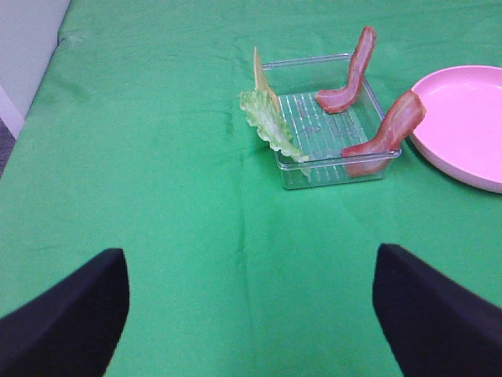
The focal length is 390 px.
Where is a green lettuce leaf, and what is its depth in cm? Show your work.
Position in the image: (263, 117)
Opposite edges: (247, 91), (289, 156)
Apparent size = sqrt((289 - 247)**2 + (156 - 91)**2) = 77 px
Real size ~ 8.8 cm
Distance from the camera = focal length * real size / apparent size = 390 * 8.8 / 77 = 44.6 cm
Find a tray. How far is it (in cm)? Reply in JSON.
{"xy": [321, 133], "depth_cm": 50.4}
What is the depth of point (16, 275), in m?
0.393
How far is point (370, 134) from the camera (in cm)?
49.9
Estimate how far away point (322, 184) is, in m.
0.447
